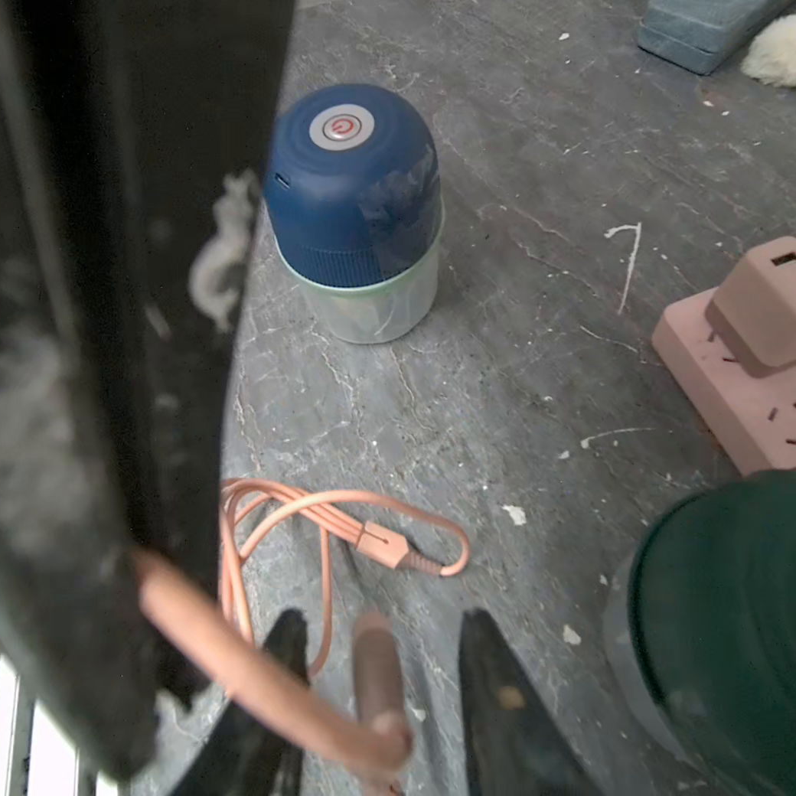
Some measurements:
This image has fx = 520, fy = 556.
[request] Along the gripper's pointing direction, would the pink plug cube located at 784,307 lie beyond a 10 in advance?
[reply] No.
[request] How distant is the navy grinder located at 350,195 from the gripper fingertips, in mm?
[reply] 160 mm.
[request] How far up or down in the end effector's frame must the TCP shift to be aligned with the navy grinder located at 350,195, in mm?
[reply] 41 mm up.
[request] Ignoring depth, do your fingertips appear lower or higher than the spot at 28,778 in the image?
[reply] Higher.
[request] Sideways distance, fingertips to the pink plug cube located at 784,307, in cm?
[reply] 15.9 cm right.
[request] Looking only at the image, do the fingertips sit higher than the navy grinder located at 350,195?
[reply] No.
